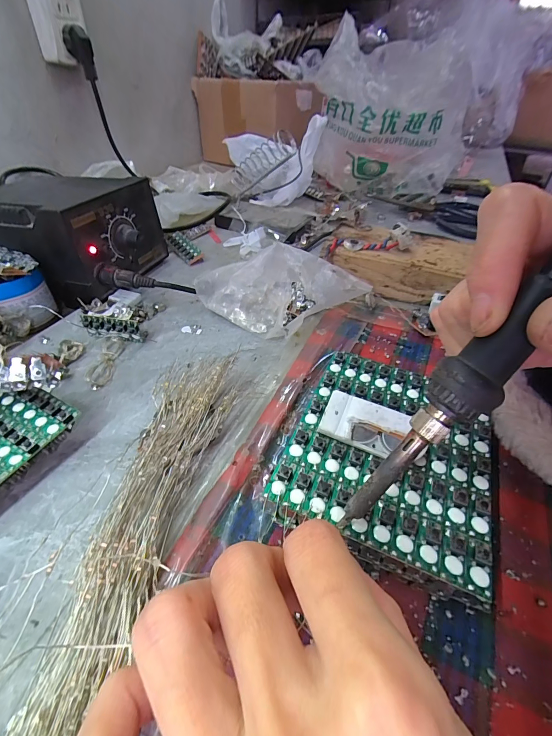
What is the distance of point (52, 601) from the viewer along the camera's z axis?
149 mm

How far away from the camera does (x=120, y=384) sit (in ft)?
0.81

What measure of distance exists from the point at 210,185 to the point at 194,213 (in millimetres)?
129

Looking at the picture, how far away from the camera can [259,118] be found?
0.65m

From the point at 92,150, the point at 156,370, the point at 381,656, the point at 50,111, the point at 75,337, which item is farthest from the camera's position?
the point at 92,150

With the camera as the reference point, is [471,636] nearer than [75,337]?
Yes

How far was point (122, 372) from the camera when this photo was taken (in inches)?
10.05

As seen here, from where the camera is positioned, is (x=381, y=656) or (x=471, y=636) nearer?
(x=381, y=656)

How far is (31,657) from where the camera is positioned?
135 mm

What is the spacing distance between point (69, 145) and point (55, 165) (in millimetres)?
40

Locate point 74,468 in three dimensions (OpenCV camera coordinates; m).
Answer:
(-0.114, 0.057, 0.196)

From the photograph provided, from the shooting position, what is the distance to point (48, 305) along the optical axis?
29.9 cm

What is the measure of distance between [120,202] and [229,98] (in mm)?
489

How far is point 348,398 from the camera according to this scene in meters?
0.18

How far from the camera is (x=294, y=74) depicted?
0.65m

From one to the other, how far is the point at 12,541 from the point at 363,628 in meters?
0.17

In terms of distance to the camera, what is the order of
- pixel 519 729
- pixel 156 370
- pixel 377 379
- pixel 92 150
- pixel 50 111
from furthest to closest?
1. pixel 92 150
2. pixel 50 111
3. pixel 156 370
4. pixel 377 379
5. pixel 519 729

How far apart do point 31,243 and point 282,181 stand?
35.8cm

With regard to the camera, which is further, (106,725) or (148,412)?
(148,412)

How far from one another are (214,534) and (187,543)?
0.042 ft

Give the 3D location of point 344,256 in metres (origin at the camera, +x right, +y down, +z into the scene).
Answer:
(0.066, -0.108, 0.335)

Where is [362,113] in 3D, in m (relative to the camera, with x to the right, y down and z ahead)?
(0.118, -0.345, 0.469)

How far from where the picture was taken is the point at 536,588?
15.7 cm
